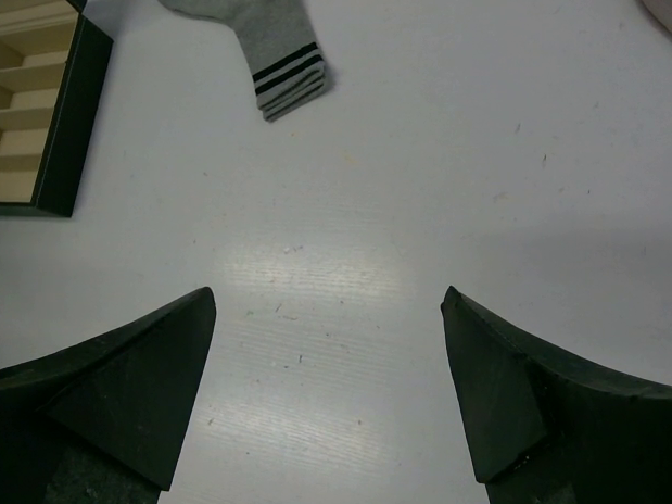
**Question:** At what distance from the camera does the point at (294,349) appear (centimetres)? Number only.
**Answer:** 39.2

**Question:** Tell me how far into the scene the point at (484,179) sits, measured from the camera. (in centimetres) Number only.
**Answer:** 36.4

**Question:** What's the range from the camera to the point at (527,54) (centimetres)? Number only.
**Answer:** 37.5

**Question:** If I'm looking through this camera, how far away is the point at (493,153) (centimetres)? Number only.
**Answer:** 36.7

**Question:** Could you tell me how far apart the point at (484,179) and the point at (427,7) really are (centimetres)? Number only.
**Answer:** 19.4

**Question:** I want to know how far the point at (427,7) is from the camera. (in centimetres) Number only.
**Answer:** 41.9

